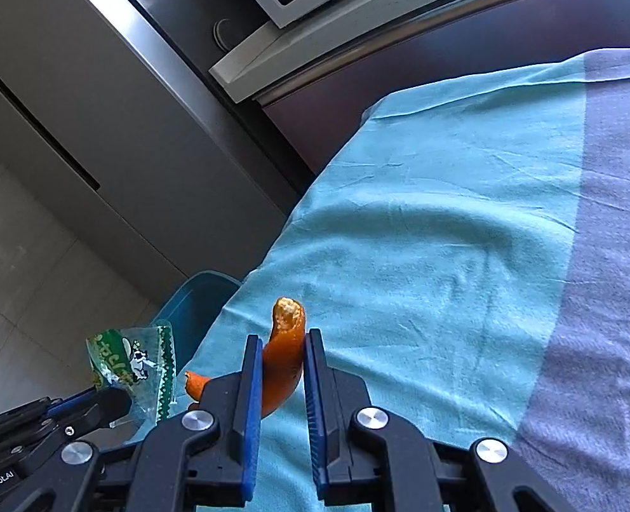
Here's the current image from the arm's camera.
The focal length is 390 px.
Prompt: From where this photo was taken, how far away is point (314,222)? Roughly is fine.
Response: It's roughly 30 cm from the lens.

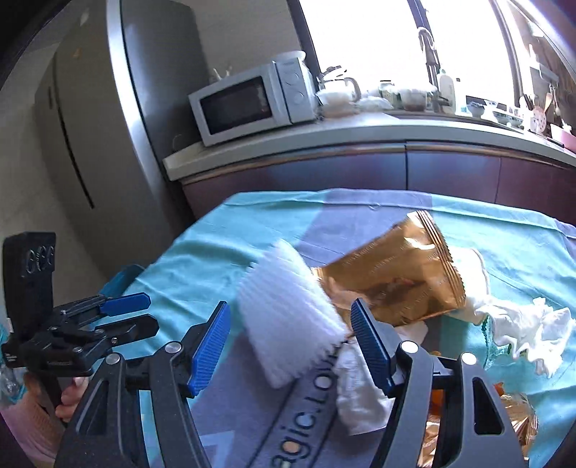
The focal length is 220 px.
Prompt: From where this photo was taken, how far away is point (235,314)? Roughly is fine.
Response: It's roughly 21 cm from the lens.

